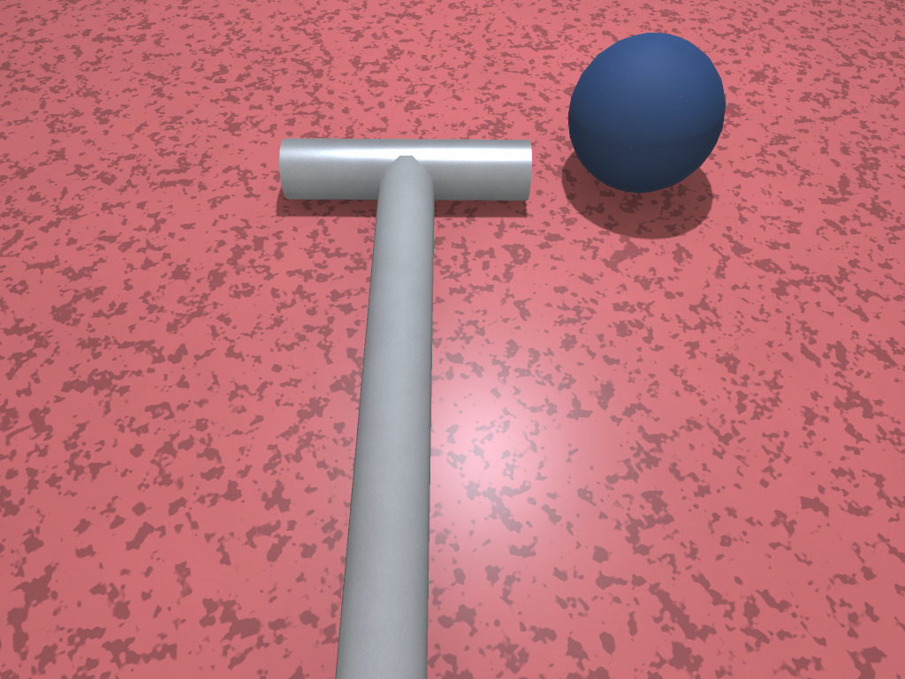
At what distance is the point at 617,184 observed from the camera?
0.289 meters

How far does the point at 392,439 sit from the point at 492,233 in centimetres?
12.4

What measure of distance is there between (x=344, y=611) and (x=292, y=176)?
184 mm

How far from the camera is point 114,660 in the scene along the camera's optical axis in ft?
0.628

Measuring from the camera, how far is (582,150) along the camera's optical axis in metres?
0.286

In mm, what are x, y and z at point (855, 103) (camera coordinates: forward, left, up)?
(353, -218, 127)

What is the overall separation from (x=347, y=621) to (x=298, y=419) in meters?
0.081

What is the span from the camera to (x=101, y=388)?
0.804ft

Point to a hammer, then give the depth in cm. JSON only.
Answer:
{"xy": [396, 371], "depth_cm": 22.1}

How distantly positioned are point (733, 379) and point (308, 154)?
0.199 metres

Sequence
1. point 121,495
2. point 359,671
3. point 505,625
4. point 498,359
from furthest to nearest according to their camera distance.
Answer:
point 498,359
point 121,495
point 505,625
point 359,671

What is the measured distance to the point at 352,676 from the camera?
0.553 ft

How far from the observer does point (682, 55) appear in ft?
0.856

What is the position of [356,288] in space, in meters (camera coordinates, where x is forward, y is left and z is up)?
(0.274, 0.040, 0.021)

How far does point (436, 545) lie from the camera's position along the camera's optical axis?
212 mm

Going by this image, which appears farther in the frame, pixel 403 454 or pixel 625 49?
pixel 625 49

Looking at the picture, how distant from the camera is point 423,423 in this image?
0.216 meters

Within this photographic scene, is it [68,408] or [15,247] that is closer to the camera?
[68,408]
